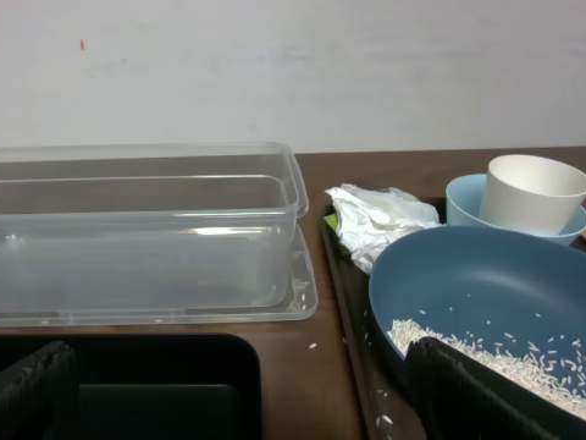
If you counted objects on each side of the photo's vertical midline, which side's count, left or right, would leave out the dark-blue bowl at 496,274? left
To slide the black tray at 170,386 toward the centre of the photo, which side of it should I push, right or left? left
